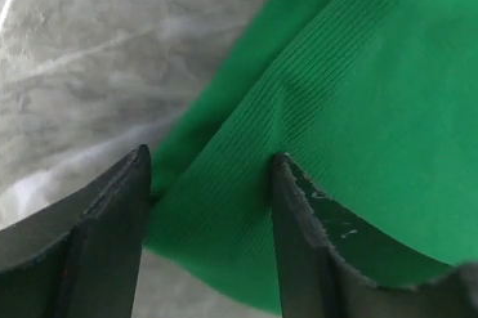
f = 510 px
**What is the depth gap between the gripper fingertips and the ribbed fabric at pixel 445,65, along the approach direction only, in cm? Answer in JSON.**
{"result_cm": 3.8}

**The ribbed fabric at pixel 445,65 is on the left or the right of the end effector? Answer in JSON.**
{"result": "right"}

